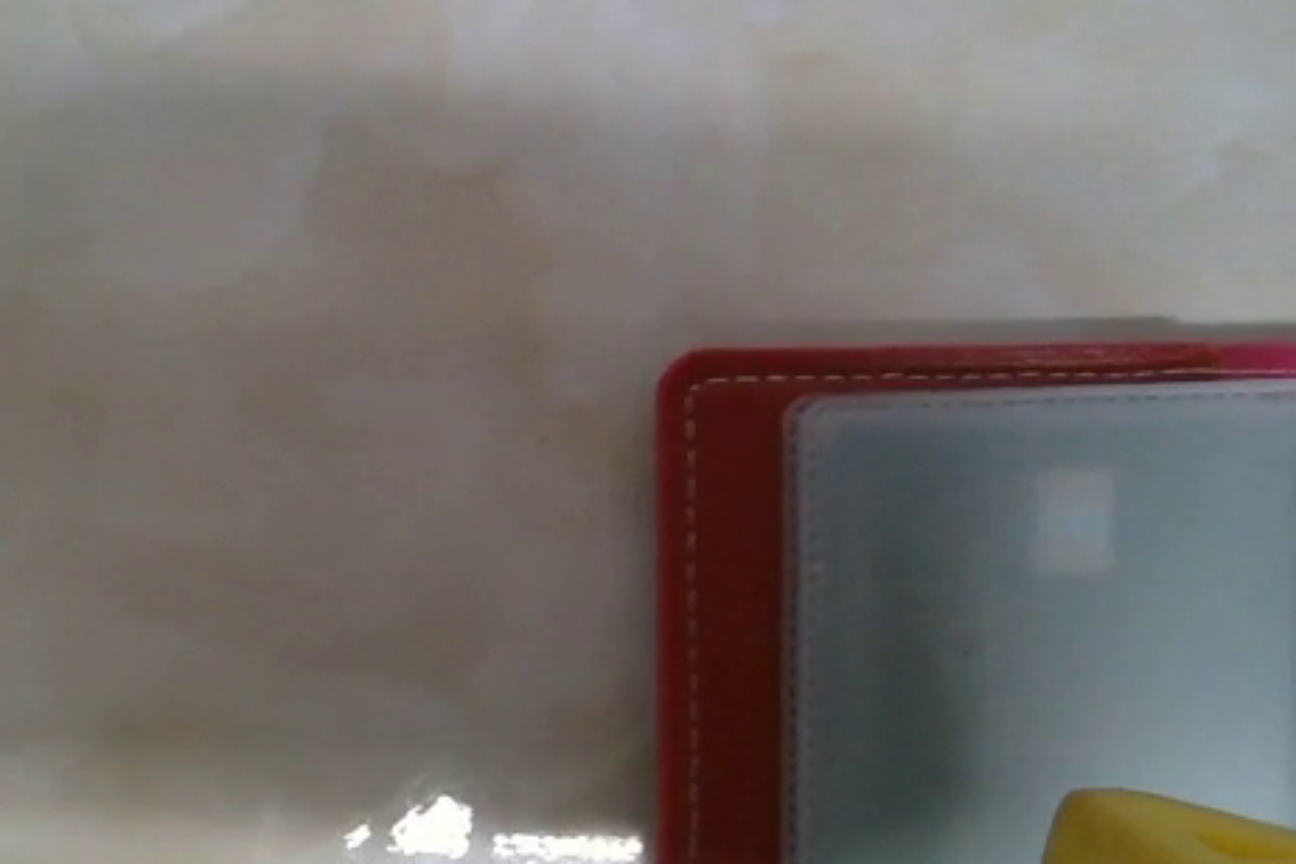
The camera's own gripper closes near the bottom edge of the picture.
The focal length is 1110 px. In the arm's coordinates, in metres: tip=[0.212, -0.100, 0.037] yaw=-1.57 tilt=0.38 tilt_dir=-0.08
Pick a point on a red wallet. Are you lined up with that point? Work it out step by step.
Red wallet: at (725, 736)
Spot straight below the gripper: (486, 723)
Error right in the picture: about 0.026 m
Error up in the picture: about -0.001 m
Picture right, in the arm's axes = (cos(yaw), sin(yaw)) = (cos(-1.57), sin(-1.57)) = (0.001, -1.000)
Picture up, in the arm's axes = (-sin(yaw), cos(yaw)) = (1.000, 0.001)
Move = error right * picture right + error up * picture up = 0.026 * (0.001, -1.000) + (-0.001) * (1.000, 0.001) = (-0.001, -0.026) m
Goal = tip + move = (0.212, -0.100) + (-0.001, -0.026) = (0.211, -0.126) m
Distance to move = sqrt((-0.001)^2 + (-0.026)^2) = 0.026 m
Lined up (within 0.02 m)? 0.026 >= 0.02, so no
